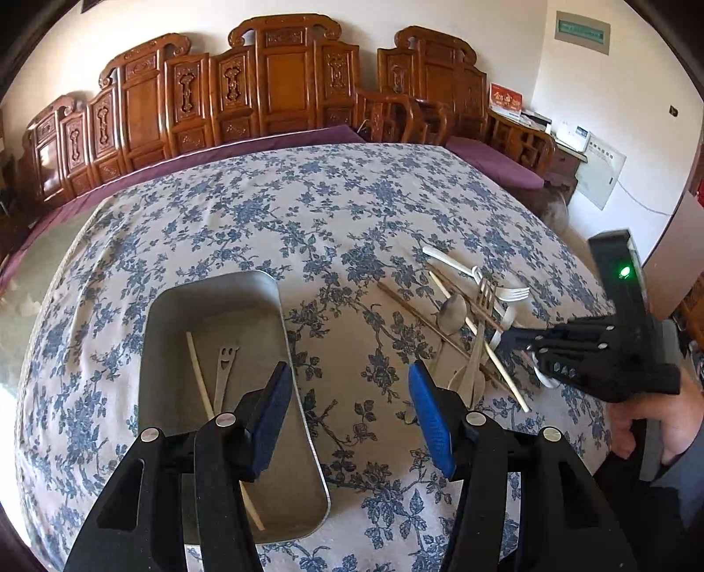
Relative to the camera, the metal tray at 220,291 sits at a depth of 22.8 cm.
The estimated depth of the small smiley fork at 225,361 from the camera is 22.2 cm.
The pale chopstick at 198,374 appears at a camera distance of 20.9 cm.
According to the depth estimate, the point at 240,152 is 88.8 cm from the camera.
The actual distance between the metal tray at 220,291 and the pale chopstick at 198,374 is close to 8.0 cm.
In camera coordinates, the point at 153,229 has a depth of 35.5 cm.
